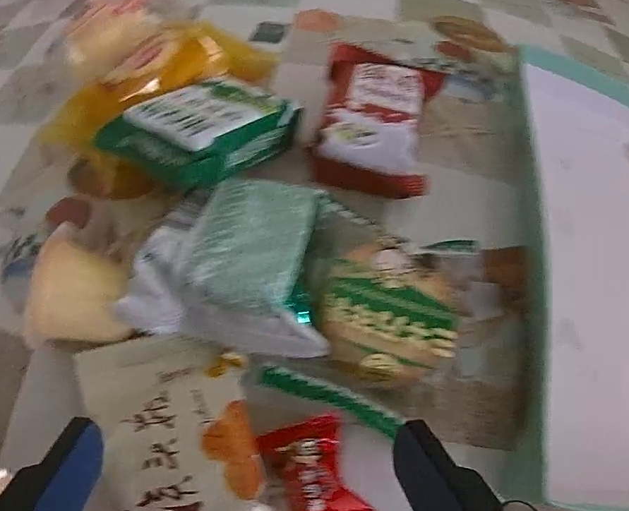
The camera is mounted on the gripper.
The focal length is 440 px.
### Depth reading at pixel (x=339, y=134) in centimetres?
17.3 cm.

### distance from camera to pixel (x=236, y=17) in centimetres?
25.8 cm.

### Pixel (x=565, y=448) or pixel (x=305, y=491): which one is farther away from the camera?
Pixel (x=565, y=448).

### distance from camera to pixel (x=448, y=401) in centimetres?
15.0 cm.

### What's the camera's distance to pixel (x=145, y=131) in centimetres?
14.8 cm.

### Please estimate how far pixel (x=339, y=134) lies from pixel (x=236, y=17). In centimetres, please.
15.2 cm.

